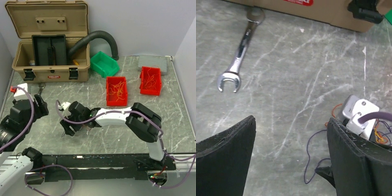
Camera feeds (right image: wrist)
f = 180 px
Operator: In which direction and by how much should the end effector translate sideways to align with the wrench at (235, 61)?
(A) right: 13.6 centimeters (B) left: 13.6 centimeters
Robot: (B)
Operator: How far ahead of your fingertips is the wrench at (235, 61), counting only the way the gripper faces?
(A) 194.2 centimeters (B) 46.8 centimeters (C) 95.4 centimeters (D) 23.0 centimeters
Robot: (D)
